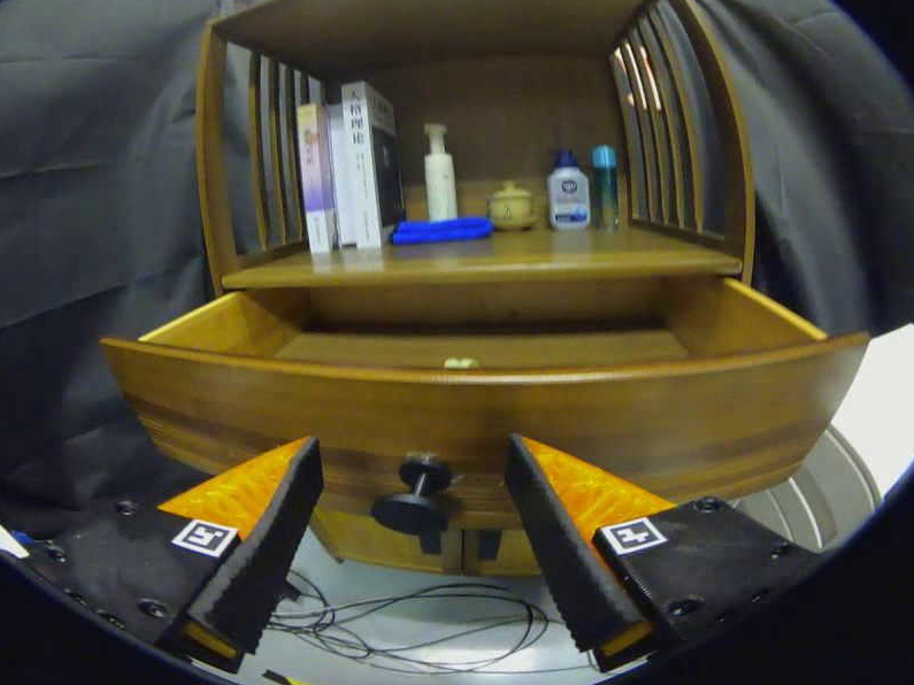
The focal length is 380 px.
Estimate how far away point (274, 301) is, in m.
0.437
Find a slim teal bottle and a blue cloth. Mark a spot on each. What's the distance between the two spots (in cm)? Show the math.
Slim teal bottle: at (603, 159), depth ~ 46.9 cm
Blue cloth: at (460, 228), depth ~ 49.0 cm
Difference across the image ~ 24.8 cm
Depth difference = 49.0 - 46.9 = 2.1 cm
Straight-line distance = sqrt(difference across the image**2 + depth difference**2) = sqrt(24.8**2 + 2.1**2) = 24.9 cm
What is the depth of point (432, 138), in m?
0.517
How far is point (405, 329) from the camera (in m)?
0.475
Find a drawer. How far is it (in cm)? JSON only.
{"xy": [665, 375], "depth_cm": 13.5}
